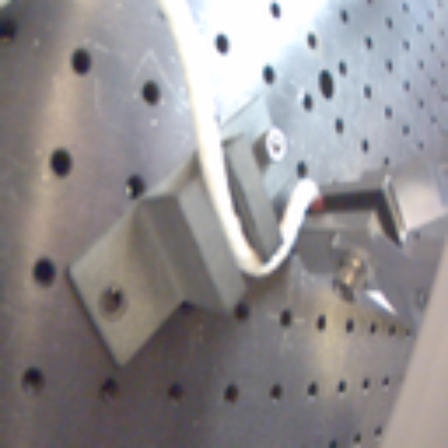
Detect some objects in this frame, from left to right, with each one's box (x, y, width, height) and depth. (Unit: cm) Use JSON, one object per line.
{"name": "gray metal bracket", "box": [70, 102, 210, 262], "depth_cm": 11.3}
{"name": "white cable", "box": [158, 0, 160, 276], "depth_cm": 8.3}
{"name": "silver metal screw", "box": [262, 126, 25, 38], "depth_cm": 14.1}

